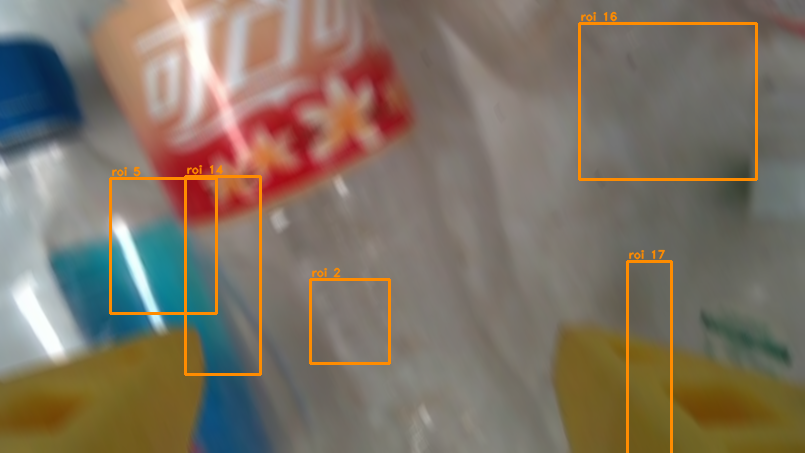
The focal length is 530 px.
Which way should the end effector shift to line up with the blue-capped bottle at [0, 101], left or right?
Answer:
left
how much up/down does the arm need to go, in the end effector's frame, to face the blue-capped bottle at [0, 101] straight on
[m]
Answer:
up 0.035 m
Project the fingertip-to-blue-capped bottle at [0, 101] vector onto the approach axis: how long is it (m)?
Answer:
~0.034 m
